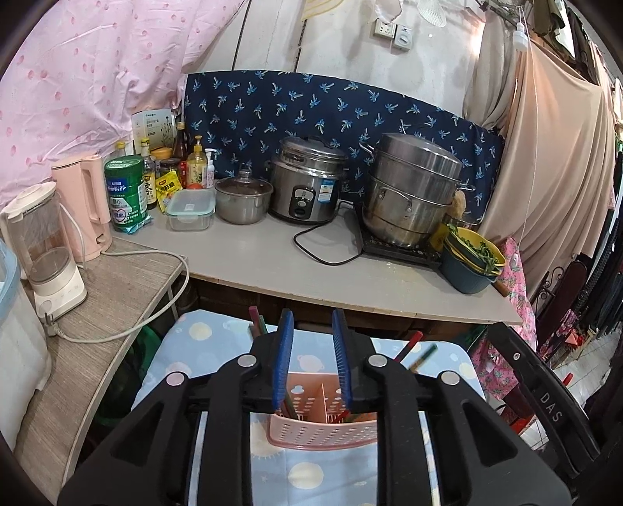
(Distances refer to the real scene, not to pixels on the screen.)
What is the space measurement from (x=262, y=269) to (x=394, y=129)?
2.449ft

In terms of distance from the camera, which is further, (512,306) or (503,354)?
(512,306)

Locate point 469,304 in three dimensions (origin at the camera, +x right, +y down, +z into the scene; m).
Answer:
(0.478, 0.158, 0.604)

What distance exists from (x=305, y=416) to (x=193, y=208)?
0.582m

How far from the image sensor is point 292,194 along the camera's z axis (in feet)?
2.353

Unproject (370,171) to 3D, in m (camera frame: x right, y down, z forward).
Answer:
(0.179, -0.252, 0.697)

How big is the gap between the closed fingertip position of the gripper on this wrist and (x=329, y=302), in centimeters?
39.9

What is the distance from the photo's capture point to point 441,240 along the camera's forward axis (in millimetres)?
767

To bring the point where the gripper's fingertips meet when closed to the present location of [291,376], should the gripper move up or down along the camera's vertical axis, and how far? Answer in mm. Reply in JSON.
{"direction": "down", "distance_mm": 107}

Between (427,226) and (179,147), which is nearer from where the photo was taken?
(427,226)

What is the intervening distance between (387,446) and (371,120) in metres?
0.984

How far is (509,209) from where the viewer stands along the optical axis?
79.9 centimetres

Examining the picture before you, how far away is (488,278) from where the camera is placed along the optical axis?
0.581 m

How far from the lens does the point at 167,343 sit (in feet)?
1.219

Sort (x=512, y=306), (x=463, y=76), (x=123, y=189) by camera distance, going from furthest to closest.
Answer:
(x=463, y=76), (x=512, y=306), (x=123, y=189)

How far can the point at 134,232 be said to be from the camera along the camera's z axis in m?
0.561

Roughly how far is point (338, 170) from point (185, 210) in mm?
480

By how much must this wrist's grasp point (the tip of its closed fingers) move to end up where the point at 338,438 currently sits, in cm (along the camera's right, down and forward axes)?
(3.3, 20.5, 10.9)

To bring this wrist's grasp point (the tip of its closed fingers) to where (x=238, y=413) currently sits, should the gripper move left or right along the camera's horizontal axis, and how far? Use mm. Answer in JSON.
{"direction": "left", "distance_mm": 21}

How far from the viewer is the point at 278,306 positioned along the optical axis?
58.5cm

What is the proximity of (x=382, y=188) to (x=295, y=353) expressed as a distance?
49.4 cm

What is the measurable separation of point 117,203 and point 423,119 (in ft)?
3.647

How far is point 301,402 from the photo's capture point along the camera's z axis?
0.913ft

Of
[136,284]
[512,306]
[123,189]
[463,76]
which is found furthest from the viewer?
[463,76]

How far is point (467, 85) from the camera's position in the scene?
0.762 m

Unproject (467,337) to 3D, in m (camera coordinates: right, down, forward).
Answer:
(0.640, 0.352, 0.796)

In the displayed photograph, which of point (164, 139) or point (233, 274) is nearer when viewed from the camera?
point (233, 274)
